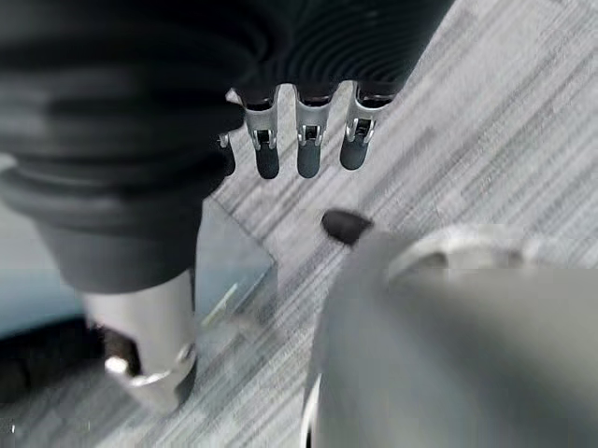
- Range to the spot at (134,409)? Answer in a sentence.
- The camera's distance to the spot at (134,409) comes out to 619 mm.
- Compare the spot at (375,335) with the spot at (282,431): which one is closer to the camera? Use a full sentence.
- Of the spot at (375,335) and the spot at (282,431), the camera is closer to the spot at (375,335).
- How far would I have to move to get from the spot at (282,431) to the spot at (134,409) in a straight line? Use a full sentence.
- As the crow flies, the spot at (282,431) to the spot at (134,409) is 312 mm.
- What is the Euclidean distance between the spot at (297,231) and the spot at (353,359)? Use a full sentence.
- distance from the spot at (297,231) to the spot at (353,359) is roughly 478 mm
